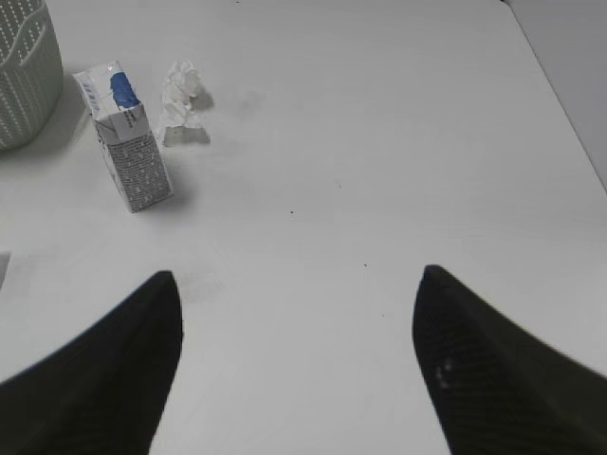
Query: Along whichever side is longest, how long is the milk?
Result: 11.8cm
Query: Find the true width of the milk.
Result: 3.6cm
